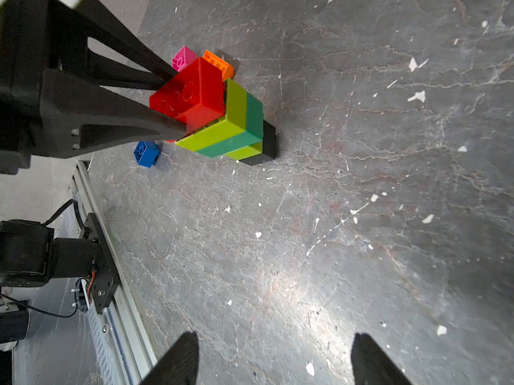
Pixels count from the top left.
**Would the hand remain short of the green toy block @ (230, 128) following a 9 inches forward move along its axis?**
No.

**How far do I need to slide sideways to line up with the green toy block @ (230, 128) in inches? Digits only. Use signs: + is right.**
-1.4

**Seen from my wrist camera, is the green toy block @ (230, 128) above or below my line, and how far in inches? Digits only. Count up as positive.**
+1.9

